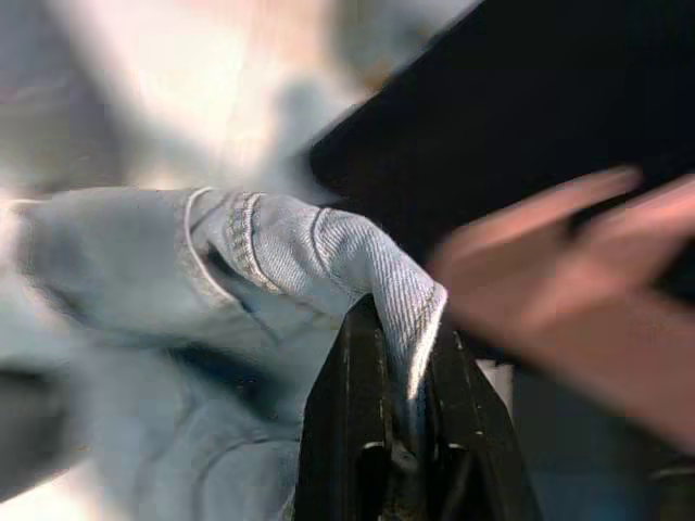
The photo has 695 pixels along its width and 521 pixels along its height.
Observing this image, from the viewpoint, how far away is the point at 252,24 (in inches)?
33.00

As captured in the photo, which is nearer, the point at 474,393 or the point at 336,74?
the point at 474,393

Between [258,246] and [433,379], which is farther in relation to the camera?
[258,246]

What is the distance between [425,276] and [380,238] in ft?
0.052

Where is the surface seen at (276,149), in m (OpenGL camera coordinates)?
(-0.138, 0.200, -0.838)

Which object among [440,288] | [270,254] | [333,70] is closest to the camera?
[440,288]

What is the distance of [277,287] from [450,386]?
0.062m

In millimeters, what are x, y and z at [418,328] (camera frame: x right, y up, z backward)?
(12, -13, -78)

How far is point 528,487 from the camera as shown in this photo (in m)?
0.061

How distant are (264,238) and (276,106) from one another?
30.75 inches

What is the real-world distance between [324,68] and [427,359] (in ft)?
2.885

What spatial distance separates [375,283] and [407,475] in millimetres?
35

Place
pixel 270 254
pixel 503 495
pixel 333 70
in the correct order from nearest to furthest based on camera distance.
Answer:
pixel 503 495
pixel 270 254
pixel 333 70

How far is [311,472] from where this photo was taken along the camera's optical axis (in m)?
0.063

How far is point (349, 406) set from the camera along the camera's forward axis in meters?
0.068

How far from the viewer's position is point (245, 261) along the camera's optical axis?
12.1cm

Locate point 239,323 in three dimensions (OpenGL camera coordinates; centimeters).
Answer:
(-3.6, -2.3, -14.7)

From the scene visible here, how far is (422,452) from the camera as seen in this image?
72 mm

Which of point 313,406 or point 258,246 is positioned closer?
point 313,406

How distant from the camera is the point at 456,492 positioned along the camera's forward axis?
6.5 centimetres

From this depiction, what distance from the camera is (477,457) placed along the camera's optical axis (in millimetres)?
63

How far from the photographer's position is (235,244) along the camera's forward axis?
4.87 inches
